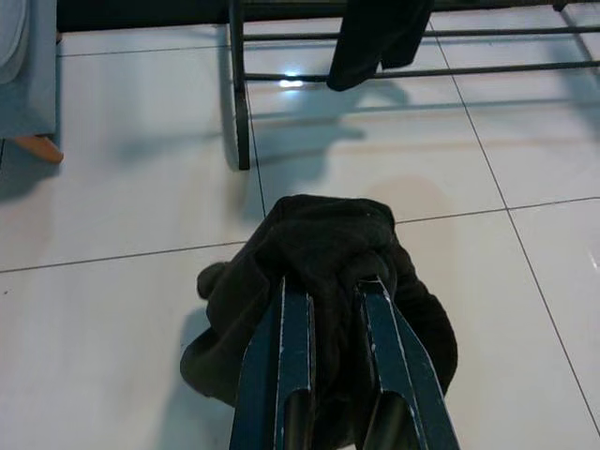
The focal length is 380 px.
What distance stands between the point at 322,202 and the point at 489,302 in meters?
0.829

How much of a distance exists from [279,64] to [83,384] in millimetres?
868

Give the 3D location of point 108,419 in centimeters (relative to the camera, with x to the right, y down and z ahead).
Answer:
(-35.3, 36.0, 68.3)

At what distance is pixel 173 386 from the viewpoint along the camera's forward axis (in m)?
0.714

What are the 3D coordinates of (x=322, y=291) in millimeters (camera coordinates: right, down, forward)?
(4, 15, 85)

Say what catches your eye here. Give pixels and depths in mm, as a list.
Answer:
- black garment (320, 254): 93 mm

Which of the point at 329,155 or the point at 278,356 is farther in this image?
the point at 329,155

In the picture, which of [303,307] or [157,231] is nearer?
[303,307]

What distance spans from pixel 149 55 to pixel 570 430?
4.265 feet

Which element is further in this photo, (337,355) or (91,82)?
(91,82)

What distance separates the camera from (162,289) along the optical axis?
0.782 metres

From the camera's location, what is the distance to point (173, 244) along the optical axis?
0.820 m

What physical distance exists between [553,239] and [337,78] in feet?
2.153

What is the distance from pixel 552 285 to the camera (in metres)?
0.868

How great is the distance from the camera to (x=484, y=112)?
1028mm

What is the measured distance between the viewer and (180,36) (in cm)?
104.8

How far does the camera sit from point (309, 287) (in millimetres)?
85

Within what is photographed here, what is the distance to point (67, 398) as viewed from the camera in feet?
2.265
